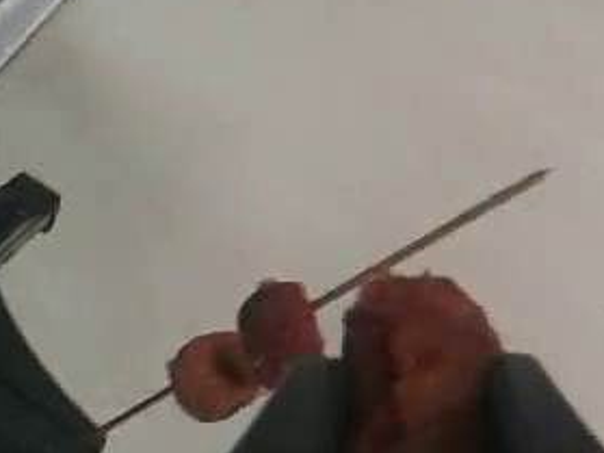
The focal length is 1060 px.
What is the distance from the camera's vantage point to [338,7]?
758 mm

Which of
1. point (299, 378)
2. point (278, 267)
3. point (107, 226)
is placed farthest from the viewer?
point (107, 226)

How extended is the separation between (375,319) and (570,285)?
0.363 meters

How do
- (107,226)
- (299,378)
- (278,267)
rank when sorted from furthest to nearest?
(107,226), (278,267), (299,378)

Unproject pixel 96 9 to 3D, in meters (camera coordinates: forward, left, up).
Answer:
(1.105, 0.210, 0.222)

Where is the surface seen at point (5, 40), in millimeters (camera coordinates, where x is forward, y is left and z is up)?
(1211, 327, 208)

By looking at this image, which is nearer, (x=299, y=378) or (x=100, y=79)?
(x=299, y=378)

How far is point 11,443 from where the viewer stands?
30.5cm

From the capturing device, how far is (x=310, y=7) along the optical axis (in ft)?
2.590

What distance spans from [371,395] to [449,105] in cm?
49.9

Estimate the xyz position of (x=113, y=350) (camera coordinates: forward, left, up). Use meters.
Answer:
(0.692, 0.116, -0.076)

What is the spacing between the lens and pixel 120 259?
29.84 inches

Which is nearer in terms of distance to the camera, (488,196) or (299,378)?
(299,378)

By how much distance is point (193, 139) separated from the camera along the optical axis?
0.788 metres

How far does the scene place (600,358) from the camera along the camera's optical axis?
0.427 meters

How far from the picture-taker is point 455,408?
0.358 ft

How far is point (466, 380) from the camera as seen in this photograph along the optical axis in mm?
110

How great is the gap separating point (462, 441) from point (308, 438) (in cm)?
2.0

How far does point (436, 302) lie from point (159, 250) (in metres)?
0.621

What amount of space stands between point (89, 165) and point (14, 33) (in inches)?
15.36

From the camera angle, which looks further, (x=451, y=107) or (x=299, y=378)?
(x=451, y=107)

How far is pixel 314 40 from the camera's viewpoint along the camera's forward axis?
0.755 m
